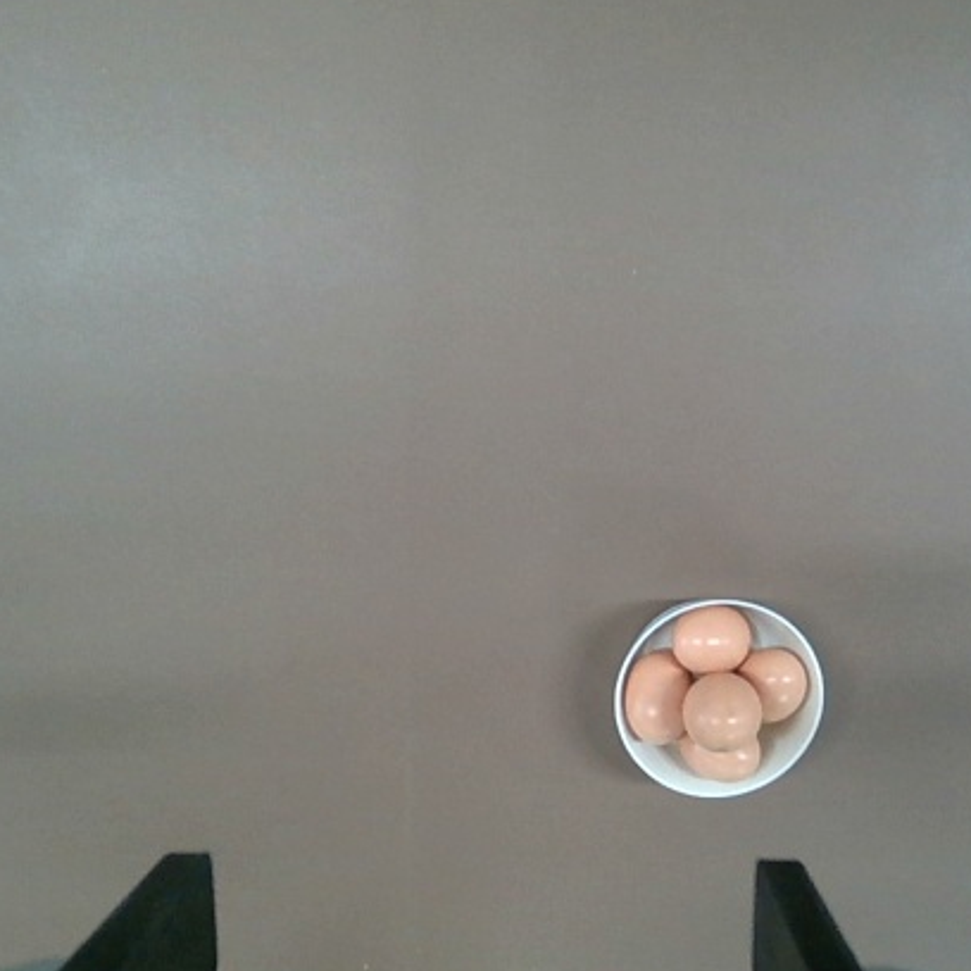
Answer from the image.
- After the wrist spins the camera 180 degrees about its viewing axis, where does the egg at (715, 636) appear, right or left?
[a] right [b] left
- b
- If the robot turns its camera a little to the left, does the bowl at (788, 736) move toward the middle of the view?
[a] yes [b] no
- b
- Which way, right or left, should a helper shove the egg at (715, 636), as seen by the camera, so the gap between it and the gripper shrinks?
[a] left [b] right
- a
